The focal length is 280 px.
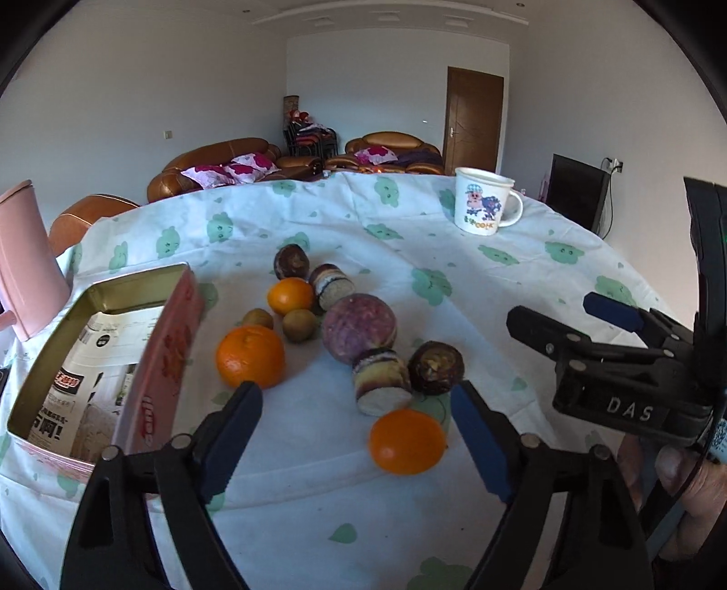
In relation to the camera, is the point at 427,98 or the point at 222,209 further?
the point at 427,98

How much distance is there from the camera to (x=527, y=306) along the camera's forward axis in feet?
0.831

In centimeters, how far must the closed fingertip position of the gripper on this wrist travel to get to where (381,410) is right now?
3.8

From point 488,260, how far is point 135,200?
2802mm

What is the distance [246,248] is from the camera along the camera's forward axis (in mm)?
345

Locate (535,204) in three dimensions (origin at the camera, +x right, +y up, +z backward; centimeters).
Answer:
(33.1, 19.6, -40.8)

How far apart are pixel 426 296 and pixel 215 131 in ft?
11.515

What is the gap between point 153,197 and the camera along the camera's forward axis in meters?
1.876

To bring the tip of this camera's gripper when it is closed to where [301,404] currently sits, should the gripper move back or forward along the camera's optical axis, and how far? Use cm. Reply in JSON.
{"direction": "forward", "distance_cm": 3.6}

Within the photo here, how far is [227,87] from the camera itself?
233.8 cm

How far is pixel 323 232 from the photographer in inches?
14.52

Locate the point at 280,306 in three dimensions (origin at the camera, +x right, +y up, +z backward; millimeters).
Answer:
(-62, 3, -220)

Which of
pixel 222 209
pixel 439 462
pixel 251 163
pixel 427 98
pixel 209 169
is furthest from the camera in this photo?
pixel 427 98

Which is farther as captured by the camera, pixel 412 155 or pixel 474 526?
pixel 412 155

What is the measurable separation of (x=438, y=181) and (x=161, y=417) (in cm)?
54.9

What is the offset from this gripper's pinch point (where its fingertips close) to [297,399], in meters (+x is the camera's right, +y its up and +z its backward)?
(-0.037, -0.022, -0.039)

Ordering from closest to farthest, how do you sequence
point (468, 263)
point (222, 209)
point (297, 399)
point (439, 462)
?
point (439, 462), point (297, 399), point (468, 263), point (222, 209)

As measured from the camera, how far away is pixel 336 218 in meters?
0.421

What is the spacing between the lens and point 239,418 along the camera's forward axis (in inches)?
3.30

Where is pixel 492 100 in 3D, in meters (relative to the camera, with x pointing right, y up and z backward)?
(2.066, 3.192, -2.928)

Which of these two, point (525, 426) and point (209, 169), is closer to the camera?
point (525, 426)

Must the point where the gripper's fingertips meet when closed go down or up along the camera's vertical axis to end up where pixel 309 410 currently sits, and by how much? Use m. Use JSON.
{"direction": "down", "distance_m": 0.027}

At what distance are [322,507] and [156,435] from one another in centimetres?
10.5

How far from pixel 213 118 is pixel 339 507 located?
11.972 feet

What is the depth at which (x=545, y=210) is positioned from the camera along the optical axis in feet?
1.273

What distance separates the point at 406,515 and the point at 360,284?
21.2cm

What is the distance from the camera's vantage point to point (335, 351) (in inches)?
6.93
